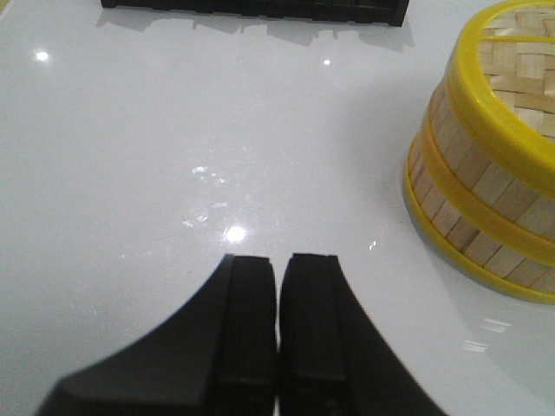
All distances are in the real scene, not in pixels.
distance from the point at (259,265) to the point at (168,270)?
25.8 centimetres
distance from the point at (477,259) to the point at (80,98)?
42.2 centimetres
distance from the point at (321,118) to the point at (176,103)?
15.9 centimetres
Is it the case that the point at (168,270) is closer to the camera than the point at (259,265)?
no
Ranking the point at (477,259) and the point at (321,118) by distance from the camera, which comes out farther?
the point at (321,118)
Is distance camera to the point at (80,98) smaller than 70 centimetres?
yes
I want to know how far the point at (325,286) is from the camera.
9.7 centimetres
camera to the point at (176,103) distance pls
46.5 centimetres
